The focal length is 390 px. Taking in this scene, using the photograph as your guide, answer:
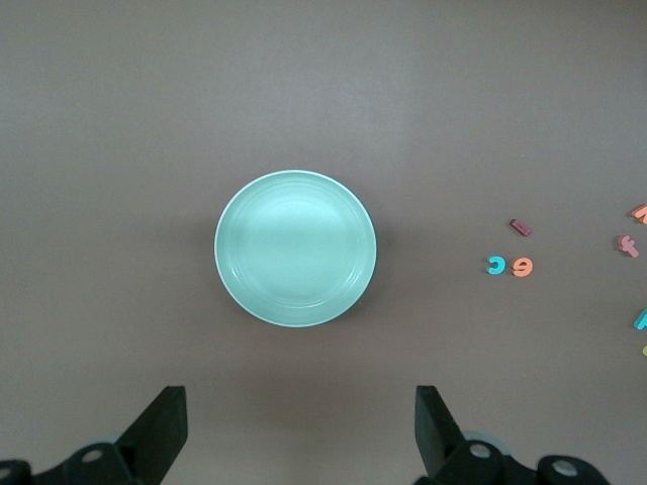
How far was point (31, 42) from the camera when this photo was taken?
1.477 feet

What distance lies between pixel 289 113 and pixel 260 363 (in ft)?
1.087

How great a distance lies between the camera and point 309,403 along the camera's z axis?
0.553 metres

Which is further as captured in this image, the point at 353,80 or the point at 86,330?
the point at 86,330

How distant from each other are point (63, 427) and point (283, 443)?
0.316 m

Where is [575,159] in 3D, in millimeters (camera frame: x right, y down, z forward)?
(312, -110, 486)

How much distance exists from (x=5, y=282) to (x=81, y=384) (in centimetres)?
16.9

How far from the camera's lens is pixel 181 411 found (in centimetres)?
14.6

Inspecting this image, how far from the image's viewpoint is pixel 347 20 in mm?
449

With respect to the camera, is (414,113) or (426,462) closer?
(426,462)

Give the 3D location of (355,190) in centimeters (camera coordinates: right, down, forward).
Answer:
(3.6, -7.1, 49.1)

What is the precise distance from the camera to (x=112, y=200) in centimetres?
48.9

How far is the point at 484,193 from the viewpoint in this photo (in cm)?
49.3

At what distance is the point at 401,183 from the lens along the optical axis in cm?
49.0

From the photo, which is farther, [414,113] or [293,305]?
[293,305]

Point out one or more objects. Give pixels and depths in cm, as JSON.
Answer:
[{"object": "green plate", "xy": [296, 249], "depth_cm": 50.2}]

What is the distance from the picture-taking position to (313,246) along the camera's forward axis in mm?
501

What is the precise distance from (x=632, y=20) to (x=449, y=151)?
0.251m
